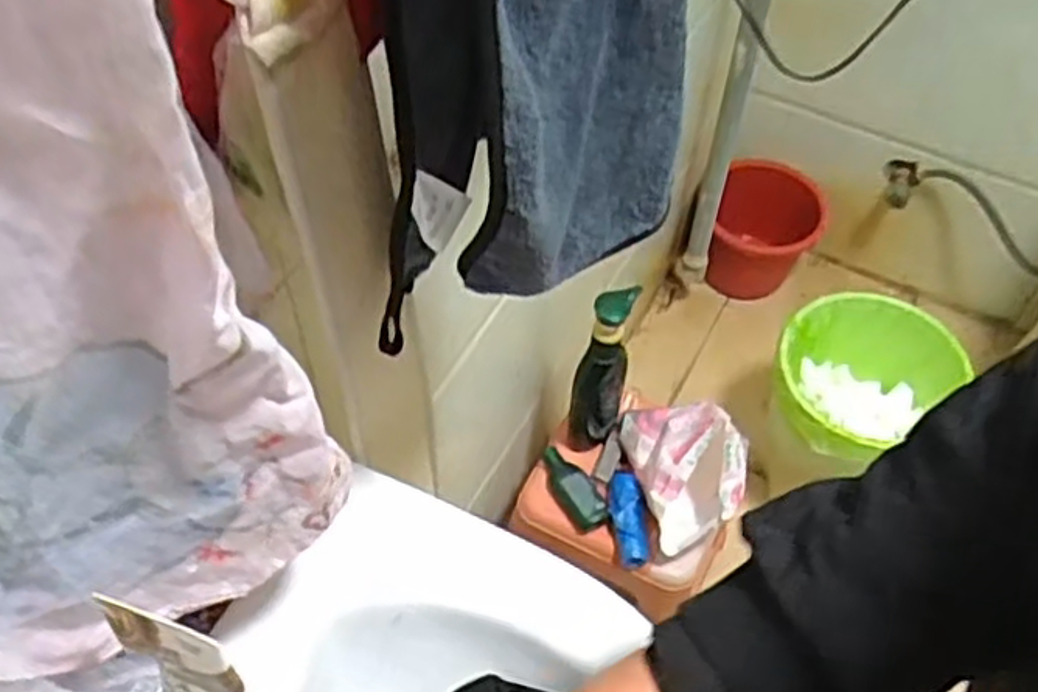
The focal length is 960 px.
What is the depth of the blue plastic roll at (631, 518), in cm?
120.1
